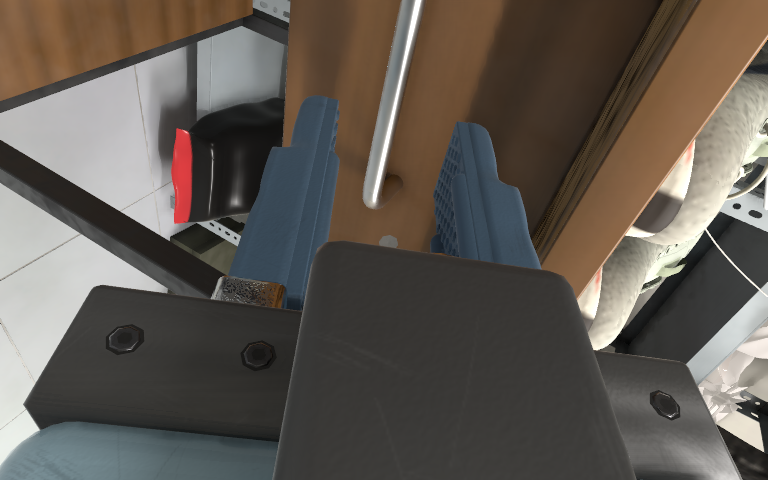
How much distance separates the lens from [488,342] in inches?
1.96

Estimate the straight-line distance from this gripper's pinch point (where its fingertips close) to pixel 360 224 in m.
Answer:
0.104

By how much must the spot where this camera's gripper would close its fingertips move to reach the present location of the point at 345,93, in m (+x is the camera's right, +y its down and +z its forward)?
(-0.019, -0.035, 0.060)

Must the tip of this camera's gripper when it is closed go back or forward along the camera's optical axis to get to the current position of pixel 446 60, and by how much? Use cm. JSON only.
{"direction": "forward", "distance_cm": 3.0}

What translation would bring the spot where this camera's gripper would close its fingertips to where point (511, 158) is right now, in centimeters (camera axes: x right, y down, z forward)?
(4.8, -0.3, 3.9)

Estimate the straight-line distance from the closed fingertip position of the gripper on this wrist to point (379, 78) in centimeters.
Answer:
6.1

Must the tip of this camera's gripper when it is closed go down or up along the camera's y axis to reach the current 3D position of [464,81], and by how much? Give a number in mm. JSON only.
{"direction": "up", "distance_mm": 31}

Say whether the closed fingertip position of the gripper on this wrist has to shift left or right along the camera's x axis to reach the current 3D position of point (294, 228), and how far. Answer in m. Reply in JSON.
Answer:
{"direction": "left", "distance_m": 0.020}

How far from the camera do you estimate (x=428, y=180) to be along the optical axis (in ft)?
0.722

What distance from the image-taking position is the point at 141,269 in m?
0.403

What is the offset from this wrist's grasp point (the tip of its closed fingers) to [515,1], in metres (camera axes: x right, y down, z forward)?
(0.042, -0.050, 0.007)

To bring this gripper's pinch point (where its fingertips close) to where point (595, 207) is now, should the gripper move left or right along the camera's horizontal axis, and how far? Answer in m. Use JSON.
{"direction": "right", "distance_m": 0.065}

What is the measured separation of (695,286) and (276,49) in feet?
3.570

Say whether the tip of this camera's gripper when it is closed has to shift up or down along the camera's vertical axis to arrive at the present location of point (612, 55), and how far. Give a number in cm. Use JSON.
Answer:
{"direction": "up", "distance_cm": 3.0}

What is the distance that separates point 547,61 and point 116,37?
570mm

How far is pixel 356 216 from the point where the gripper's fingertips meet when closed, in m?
0.102

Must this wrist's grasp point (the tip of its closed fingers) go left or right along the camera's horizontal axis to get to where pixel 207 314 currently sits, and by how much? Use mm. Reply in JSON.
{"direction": "left", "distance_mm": 27}

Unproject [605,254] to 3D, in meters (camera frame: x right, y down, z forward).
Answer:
(0.074, 0.005, 0.164)

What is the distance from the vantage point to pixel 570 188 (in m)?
0.248

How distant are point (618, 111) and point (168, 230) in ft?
4.333
